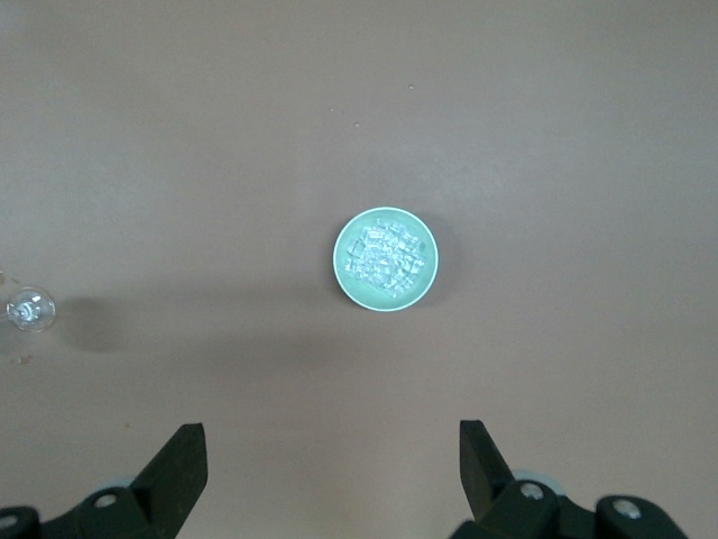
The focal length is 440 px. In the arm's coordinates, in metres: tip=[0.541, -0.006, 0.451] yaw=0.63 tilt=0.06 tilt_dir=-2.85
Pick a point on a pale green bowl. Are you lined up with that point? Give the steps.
Pale green bowl: at (373, 298)
Spot straight below the gripper: (367, 283)
Offset right in the image ~ 0.007 m
Offset up in the image ~ -0.019 m
Image right, in the arm's axes = (cos(yaw), sin(yaw)) = (cos(0.63), sin(0.63)) = (0.808, 0.589)
Image up, in the arm's axes = (-sin(yaw), cos(yaw)) = (-0.589, 0.808)
Move = offset right * image right + offset up * image up = 0.007 * (0.808, 0.589) + (-0.019) * (-0.589, 0.808) = (0.017, -0.011) m
Target = tip + move = (0.541, -0.006) + (0.017, -0.011) = (0.558, -0.017) m
Length of the move = sqrt(0.017**2 + (-0.011)**2) = 0.02025 m
Lined up (within 0.02 m)? 0.02025 >= 0.02, so no
